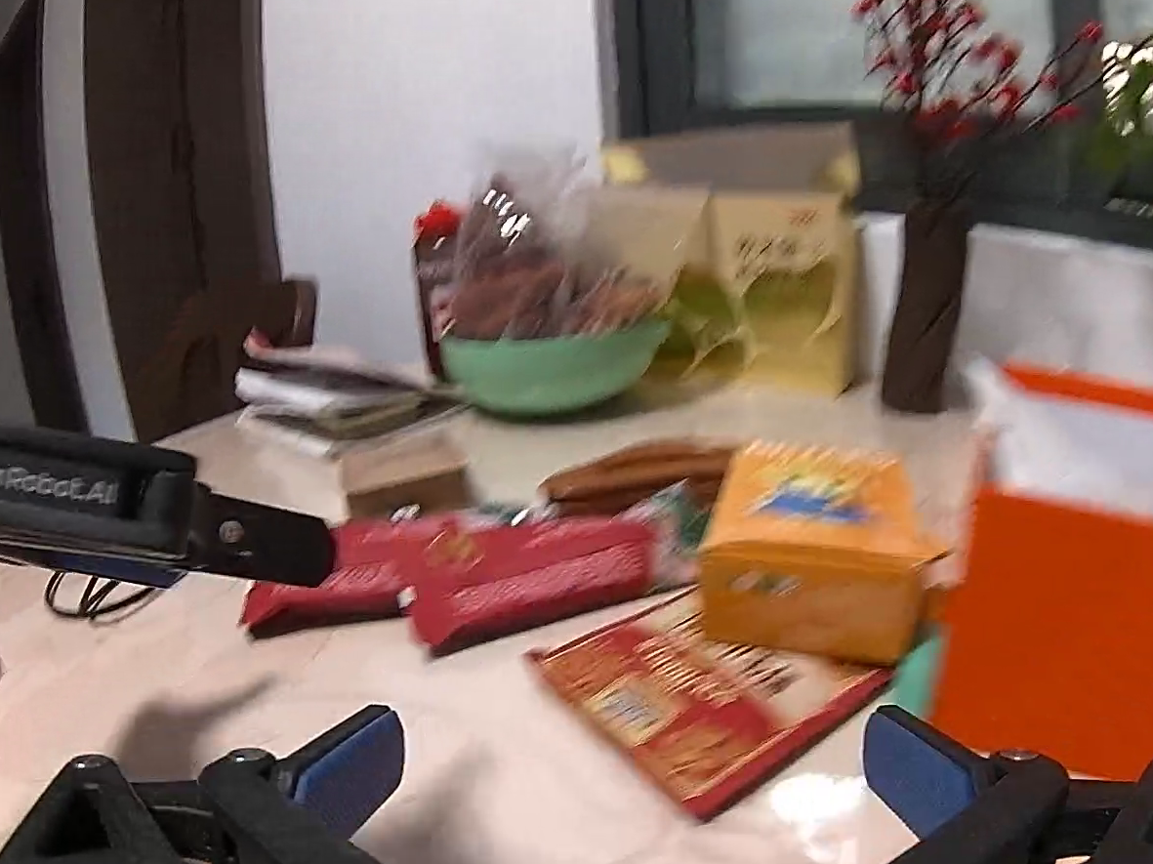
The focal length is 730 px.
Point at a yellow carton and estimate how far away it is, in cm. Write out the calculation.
Pixel: (816, 553)
Opposite edges: (707, 534), (926, 567)
Size in the image = sqrt((926 - 707)^2 + (567 - 534)^2) = 221 px
Actual size ≈ 7.8 cm
Depth = focal length * actual size / size in the image = 730 * 7.8 / 221 = 25.8 cm
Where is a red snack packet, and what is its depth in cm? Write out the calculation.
Pixel: (480, 584)
Opposite edges: (410, 602), (654, 531)
Size in the image = sqrt((654 - 410)^2 + (602 - 531)^2) = 254 px
Actual size ≈ 11.4 cm
Depth = focal length * actual size / size in the image = 730 * 11.4 / 254 = 32.8 cm
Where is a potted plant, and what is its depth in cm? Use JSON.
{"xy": [958, 81], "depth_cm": 38.0}
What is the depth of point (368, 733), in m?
0.112
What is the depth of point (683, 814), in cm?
21.2
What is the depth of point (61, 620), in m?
0.324
